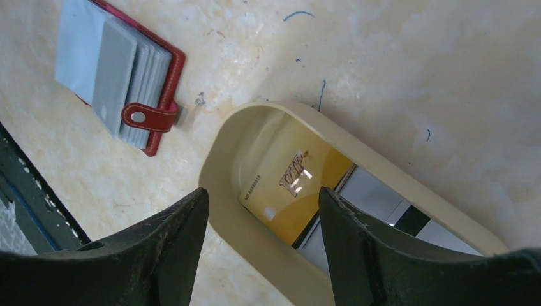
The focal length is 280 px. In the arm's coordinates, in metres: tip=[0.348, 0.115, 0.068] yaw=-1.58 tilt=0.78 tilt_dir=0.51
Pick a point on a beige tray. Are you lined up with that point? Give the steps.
Beige tray: pixel (297, 278)
Where the gripper would land, going straight down: (292, 173)
Offset right in the image ≈ 0.011 m
Offset up in the image ≈ -0.070 m
Image right, in the arm's axes = (cos(yaw), sin(yaw)) = (cos(-1.58), sin(-1.58)) = (-0.009, -1.000)
Image up, in the arm's axes = (-sin(yaw), cos(yaw)) = (1.000, -0.009)
Move = offset right · image right + offset up · image up = 0.011 · (-0.009, -1.000) + (-0.070) · (1.000, -0.009) = (-0.070, -0.010) m
Target = tip + move = (0.348, 0.115) + (-0.070, -0.010) = (0.278, 0.105) m
Distance to move = √((-0.070)² + (-0.010)²) = 0.071 m
Lined up (within 0.02 m)? 0.071 ≥ 0.02, so no
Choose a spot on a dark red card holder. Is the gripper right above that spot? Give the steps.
Dark red card holder: pixel (160, 116)
Where the gripper would land, going straight down: (292, 173)
Offset right in the image ≈ -0.109 m
Offset up in the image ≈ 0.035 m
Image right, in the arm's axes = (cos(yaw), sin(yaw)) = (cos(-1.58), sin(-1.58)) = (-0.009, -1.000)
Image up, in the arm's axes = (-sin(yaw), cos(yaw)) = (1.000, -0.009)
Move = offset right · image right + offset up · image up = -0.109 · (-0.009, -1.000) + 0.035 · (1.000, -0.009) = (0.036, 0.109) m
Target = tip + move = (0.348, 0.115) + (0.036, 0.109) = (0.384, 0.224) m
Distance to move = √(0.036² + 0.109²) = 0.115 m
Lined up (within 0.02 m)? 0.115 ≥ 0.02, so no
